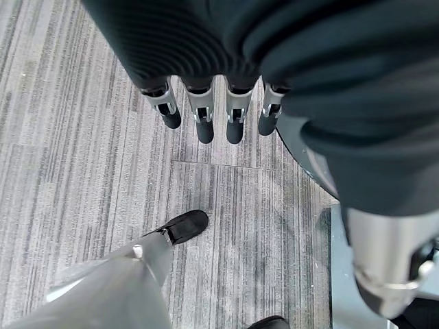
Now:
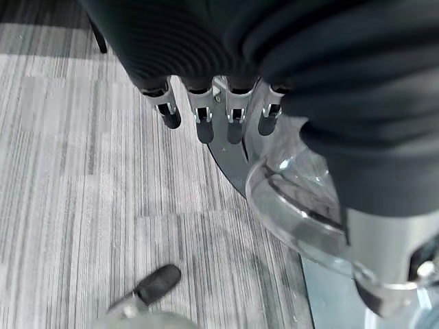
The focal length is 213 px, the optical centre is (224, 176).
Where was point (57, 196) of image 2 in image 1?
[103, 128]
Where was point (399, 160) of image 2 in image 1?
on the gripper
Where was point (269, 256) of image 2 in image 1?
[297, 222]
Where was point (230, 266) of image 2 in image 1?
[256, 224]
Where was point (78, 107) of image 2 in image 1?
hidden
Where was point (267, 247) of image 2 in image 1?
[296, 213]
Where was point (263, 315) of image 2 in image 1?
[281, 275]
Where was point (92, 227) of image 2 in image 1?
[132, 163]
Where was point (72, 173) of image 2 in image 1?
[118, 108]
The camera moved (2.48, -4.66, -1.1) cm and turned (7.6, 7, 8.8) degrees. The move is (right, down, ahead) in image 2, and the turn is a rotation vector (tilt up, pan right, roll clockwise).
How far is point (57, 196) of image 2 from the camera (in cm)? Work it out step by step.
Match in image 1: (103, 128)
Lens distortion: small
With the camera's turn undone = (103, 128) rotated by (-7.6, -7, -8.8) degrees = (64, 176)
Parallax in y = 176 - 196 = -20 px
Pixels from centre = 176 - 176 = 0 px
Depth = (focal length × move down - pixels from centre × move ahead) / parallax = (213 × (-4.66) - 0 × (-1.1)) / (-20) = (-992.58 - 0) / (-20) = -992.58 / (-20) = 49.6 cm
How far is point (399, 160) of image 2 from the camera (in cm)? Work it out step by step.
Match in image 1: it moves with the camera, so can't triangulate
Estimated depth ≈ 5.7 cm
